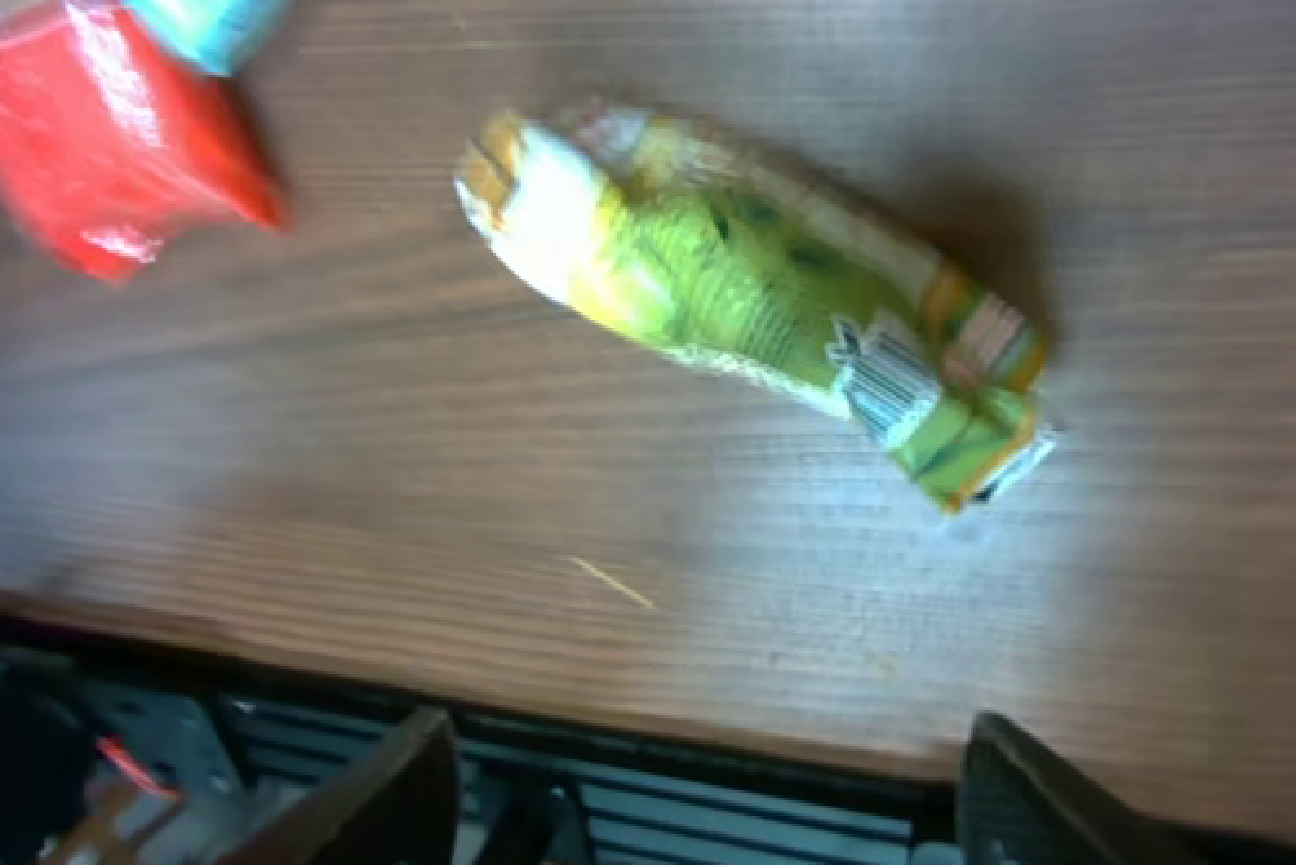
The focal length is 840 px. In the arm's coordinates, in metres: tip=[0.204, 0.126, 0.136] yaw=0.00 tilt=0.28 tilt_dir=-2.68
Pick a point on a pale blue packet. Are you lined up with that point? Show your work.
Pale blue packet: at (233, 27)
Spot straight below the gripper: (821, 390)
Offset right in the picture ≈ -0.162 m
Offset up in the picture ≈ 0.060 m
Picture right, in the arm's axes = (cos(yaw), sin(yaw)) = (cos(0.00), sin(0.00)) = (1.000, 0.000)
Picture up, in the arm's axes = (-sin(yaw), cos(yaw)) = (0.000, 1.000)
Move = offset right * picture right + offset up * picture up = -0.162 * (1.000, 0.000) + 0.060 * (0.000, 1.000) = (-0.162, 0.060) m
New position = tip + move = (0.204, 0.126) + (-0.162, 0.060) = (0.042, 0.186) m
Length of the move = sqrt((-0.162)^2 + 0.060^2) = 0.173 m
Lined up (within 0.02 m)? 0.173 >= 0.02, so no
